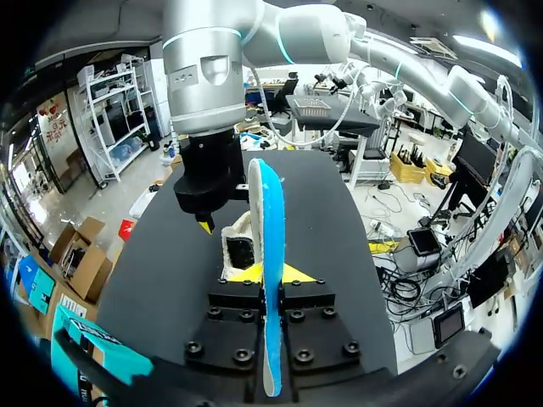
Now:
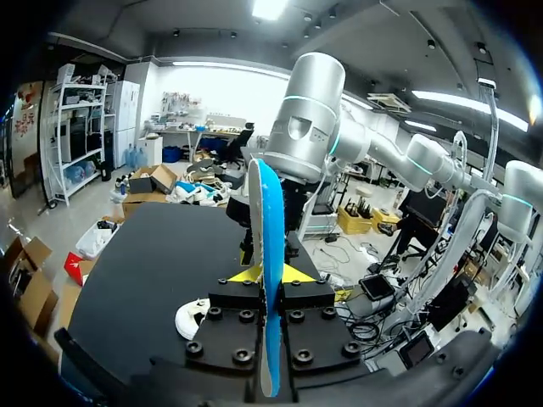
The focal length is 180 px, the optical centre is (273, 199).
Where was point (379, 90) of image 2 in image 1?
[421, 34]
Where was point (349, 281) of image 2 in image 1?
[399, 233]
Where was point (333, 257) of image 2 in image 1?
[385, 205]
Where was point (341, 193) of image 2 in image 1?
[393, 139]
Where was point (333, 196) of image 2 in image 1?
[385, 141]
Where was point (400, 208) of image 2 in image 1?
[453, 160]
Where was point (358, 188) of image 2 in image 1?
[411, 135]
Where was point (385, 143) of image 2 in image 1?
[423, 73]
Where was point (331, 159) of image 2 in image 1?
[379, 102]
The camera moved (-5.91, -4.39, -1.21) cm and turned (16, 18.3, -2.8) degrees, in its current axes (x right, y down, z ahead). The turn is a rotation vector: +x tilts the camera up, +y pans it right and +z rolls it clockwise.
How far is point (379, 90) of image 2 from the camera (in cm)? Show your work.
Match in image 1: (421, 34)
Lens distortion: too large to triangulate
Estimated depth ~ 388.4 cm
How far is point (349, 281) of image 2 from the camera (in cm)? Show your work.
Match in image 1: (399, 233)
Lens distortion: too large to triangulate
Estimated depth ~ 147.0 cm
